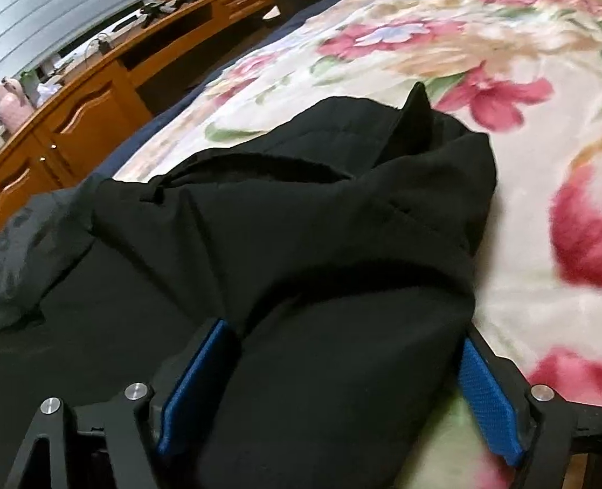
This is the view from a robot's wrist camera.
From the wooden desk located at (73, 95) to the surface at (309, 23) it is 78.1 cm.
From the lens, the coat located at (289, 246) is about 12.2 cm away.
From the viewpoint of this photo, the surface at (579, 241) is 11.3 cm away.
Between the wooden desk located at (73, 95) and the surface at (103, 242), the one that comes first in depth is the surface at (103, 242).
